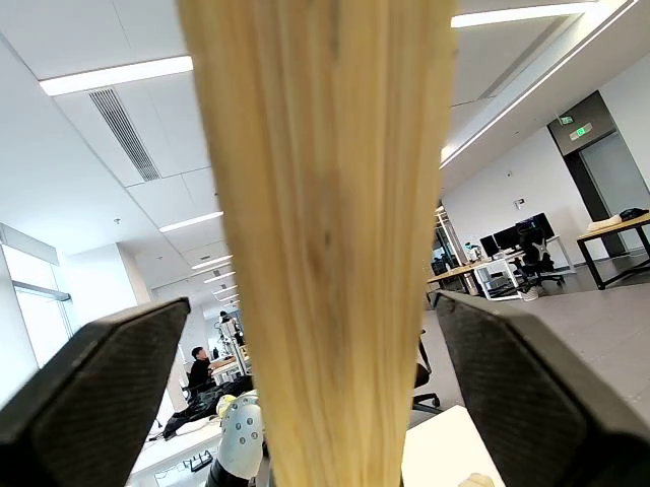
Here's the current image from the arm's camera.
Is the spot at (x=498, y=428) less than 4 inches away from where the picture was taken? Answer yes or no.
yes
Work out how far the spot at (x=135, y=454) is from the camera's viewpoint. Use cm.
7.1 centimeters from the camera.
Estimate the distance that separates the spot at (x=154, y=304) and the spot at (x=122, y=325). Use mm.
They're about 16 millimeters apart.
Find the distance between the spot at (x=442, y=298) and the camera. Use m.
Estimated at 0.094 meters.
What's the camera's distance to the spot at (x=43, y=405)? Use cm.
The camera is 4.7 centimeters from the spot at (x=43, y=405).
